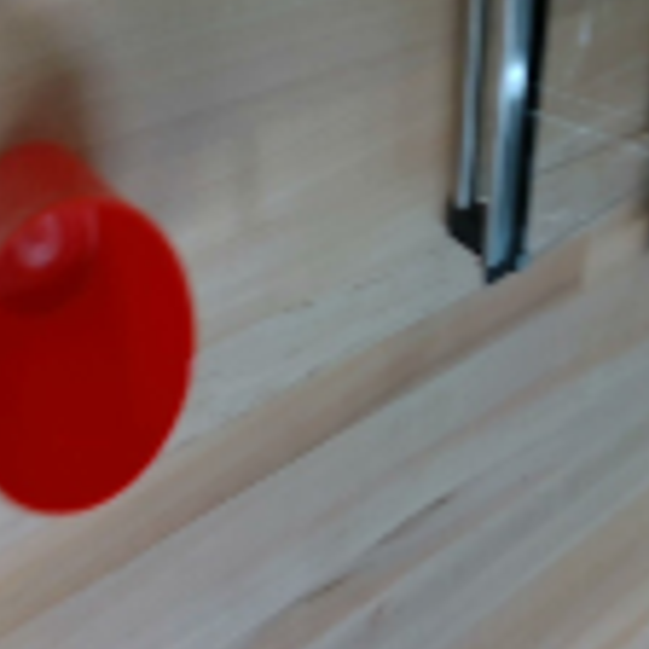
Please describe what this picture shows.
The picture shows a slightly blurred, light wood-grained surface with a rounded red object partly cut off at the left edge and a shiny metallic item with black ends at the upper right.
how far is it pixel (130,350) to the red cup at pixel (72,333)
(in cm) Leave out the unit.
3.1
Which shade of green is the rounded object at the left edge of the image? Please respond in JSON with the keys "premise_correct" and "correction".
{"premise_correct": false, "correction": "The rounded object at the left edge is red, not green."}
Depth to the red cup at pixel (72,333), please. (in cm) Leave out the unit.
29.4
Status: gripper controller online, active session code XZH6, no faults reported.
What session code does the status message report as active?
The active session code is XZH6.
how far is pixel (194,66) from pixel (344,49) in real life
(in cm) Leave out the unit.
7.5
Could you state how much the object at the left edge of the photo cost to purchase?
The purchase price of that object cannot be determined from the photo.
